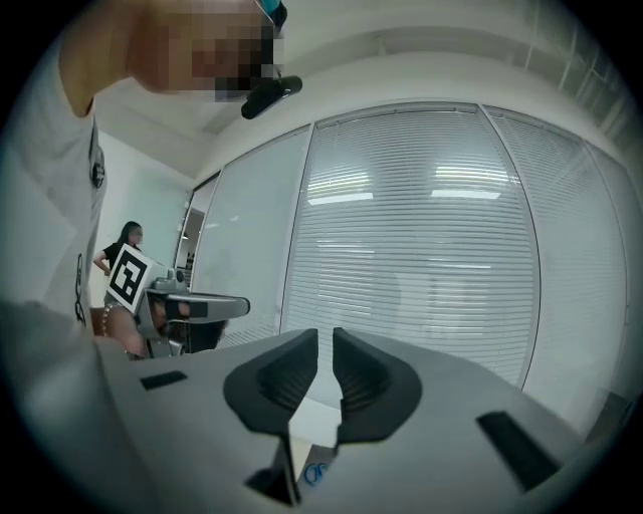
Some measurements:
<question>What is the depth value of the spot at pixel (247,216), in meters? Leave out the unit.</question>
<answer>0.924</answer>
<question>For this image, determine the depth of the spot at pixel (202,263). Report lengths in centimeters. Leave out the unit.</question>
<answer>108.8</answer>
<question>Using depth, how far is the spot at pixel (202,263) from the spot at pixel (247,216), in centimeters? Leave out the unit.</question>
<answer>63.7</answer>
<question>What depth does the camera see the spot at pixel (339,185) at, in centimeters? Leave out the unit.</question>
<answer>69.8</answer>
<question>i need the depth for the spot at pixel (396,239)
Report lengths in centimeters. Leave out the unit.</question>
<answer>54.6</answer>
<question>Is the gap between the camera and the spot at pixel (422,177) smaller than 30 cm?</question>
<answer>Nope</answer>
